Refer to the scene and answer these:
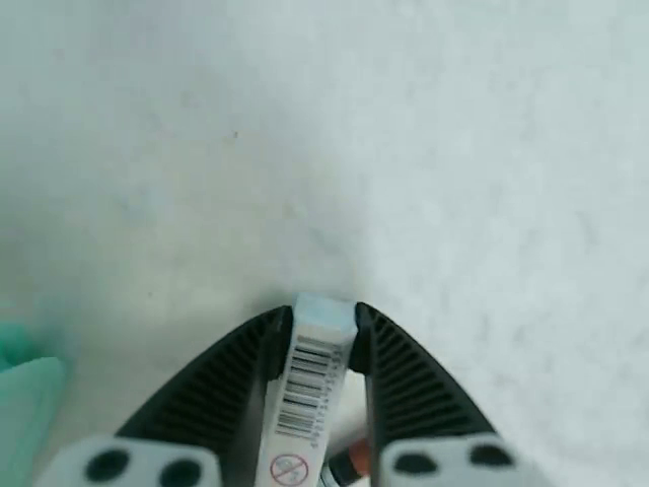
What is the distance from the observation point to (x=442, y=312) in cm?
13.4

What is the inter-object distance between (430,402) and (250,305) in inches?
2.51

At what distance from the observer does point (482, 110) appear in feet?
0.389

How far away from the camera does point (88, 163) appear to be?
0.423ft

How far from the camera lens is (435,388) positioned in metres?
0.098

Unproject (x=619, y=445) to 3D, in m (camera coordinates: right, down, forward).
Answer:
(0.089, 0.063, 0.143)

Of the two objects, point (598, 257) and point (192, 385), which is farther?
point (598, 257)

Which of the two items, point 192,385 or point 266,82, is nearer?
point 192,385

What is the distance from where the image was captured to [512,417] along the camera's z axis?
0.466ft

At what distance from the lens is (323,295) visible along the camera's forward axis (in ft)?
0.443

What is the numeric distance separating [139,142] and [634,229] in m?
0.137

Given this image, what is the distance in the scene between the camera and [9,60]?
12.2 centimetres

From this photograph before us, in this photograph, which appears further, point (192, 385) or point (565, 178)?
point (565, 178)

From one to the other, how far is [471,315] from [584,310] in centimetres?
3.2

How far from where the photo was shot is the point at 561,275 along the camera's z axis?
0.424ft

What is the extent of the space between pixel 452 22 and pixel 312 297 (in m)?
0.081

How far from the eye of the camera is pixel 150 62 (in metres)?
0.121

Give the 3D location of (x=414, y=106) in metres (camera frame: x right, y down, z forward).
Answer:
(0.021, -0.036, 0.119)

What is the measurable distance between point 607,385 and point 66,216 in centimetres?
16.7

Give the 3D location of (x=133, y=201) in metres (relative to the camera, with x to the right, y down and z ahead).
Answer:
(-0.057, -0.012, 0.131)

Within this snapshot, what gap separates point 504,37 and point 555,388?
101mm
